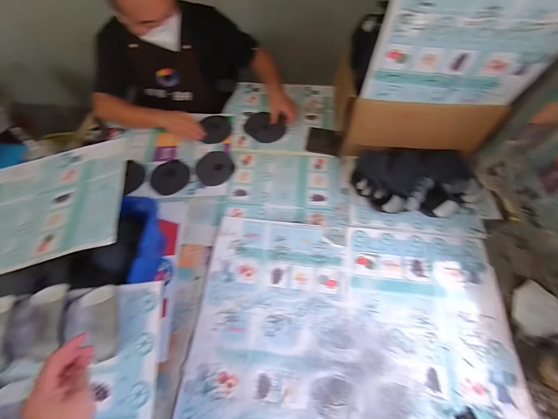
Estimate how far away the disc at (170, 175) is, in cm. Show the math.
Endpoints: (150, 177), (189, 177)
Real size ≈ 13.8 cm
Size in the image = 189 − 150 = 39 px
Focal length ≈ 280 px
Distance from the camera = focal length × real size ÷ size in the image = 280 × 13.8 ÷ 39 = 99.1 cm
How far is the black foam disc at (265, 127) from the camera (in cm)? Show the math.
Endpoints: (244, 127), (286, 127)
Real size ≈ 16.8 cm
Size in the image = 286 − 244 = 42 px
Distance from the camera = focal length × real size ÷ size in the image = 280 × 16.8 ÷ 42 = 112.0 cm
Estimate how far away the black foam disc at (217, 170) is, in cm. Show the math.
Endpoints: (195, 168), (234, 168)
Real size ≈ 14.5 cm
Size in the image = 234 − 195 = 39 px
Distance from the camera = focal length × real size ÷ size in the image = 280 × 14.5 ÷ 39 = 104.1 cm
